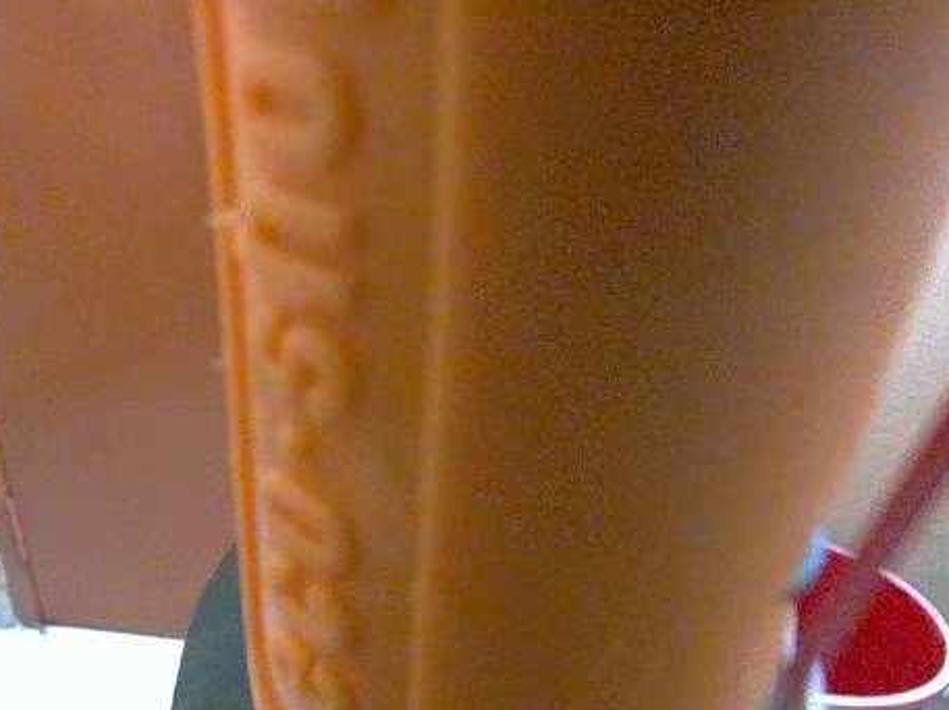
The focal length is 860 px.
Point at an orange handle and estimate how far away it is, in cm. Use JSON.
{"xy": [547, 343], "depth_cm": 5.2}
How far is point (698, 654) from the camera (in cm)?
6.0
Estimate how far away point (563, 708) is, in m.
0.061
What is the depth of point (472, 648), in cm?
6.1
